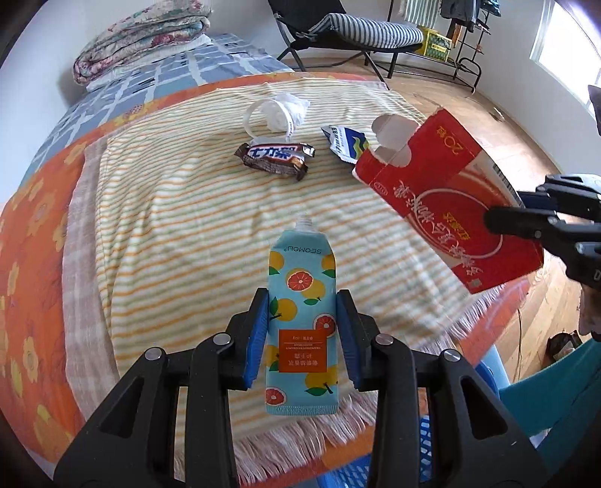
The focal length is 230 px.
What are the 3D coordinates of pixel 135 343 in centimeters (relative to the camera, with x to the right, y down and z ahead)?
(-13.5, 8.6, 13.7)

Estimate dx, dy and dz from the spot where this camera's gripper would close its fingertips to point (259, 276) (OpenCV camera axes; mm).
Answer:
(-34, -3, 51)

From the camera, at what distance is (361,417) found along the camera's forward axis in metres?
0.134

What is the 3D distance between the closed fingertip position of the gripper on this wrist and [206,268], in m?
0.093

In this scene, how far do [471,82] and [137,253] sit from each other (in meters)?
3.217

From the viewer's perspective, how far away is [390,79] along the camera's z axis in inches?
52.69

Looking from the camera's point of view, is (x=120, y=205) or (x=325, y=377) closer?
(x=325, y=377)

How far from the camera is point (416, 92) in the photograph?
125.6 cm

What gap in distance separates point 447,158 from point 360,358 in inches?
4.72

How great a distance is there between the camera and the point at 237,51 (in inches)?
25.48

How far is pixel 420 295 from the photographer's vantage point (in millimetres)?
184

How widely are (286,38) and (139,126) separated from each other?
1.108 meters

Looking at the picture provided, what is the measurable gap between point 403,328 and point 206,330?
0.158m

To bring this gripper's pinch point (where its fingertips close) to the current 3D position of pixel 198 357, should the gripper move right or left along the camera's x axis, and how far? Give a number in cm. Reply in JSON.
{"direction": "left", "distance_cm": 3.4}

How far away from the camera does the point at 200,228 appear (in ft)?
0.651

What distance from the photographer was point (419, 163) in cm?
12.7

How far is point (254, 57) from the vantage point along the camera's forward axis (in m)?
0.583

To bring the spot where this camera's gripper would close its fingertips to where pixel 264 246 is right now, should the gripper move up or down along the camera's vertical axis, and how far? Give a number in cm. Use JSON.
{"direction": "up", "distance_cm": 2.7}

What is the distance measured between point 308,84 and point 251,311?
446 millimetres

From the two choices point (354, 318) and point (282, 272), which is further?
point (282, 272)

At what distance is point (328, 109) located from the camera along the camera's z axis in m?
0.336

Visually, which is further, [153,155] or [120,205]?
[153,155]

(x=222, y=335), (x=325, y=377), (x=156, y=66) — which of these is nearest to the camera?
(x=222, y=335)

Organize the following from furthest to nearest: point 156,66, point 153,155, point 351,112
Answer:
point 156,66 → point 351,112 → point 153,155

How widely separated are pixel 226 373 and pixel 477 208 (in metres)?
0.160

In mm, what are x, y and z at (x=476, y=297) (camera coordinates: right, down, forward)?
(188, 65, 190)

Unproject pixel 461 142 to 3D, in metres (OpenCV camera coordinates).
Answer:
(0.093, -0.056, 0.103)
